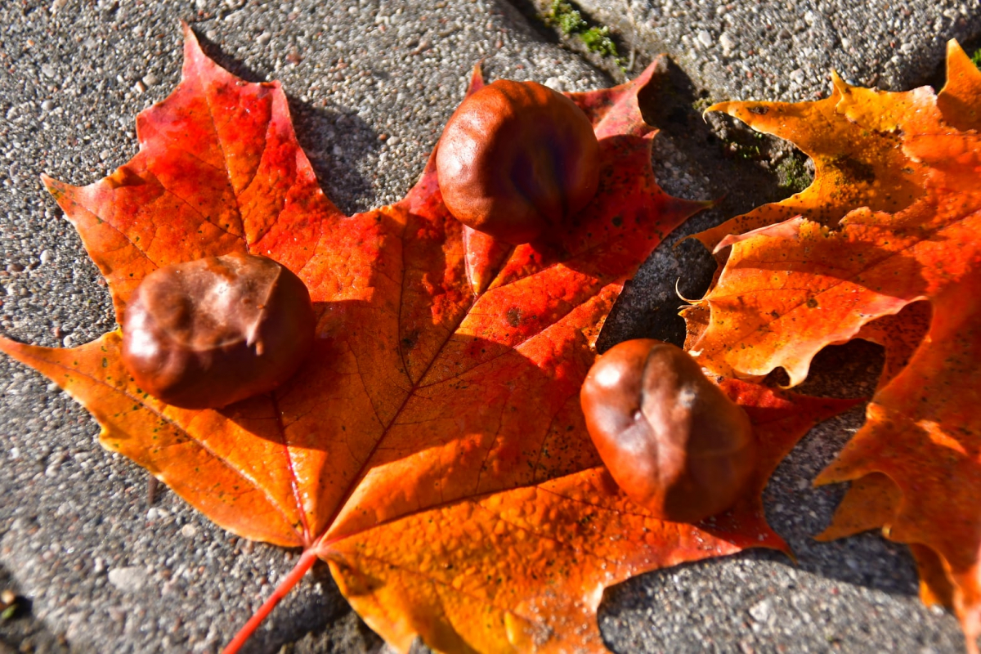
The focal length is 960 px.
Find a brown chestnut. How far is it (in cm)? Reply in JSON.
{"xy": [217, 330], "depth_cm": 15.3}
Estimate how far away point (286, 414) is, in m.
0.161
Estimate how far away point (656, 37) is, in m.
0.197
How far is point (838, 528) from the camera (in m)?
0.154
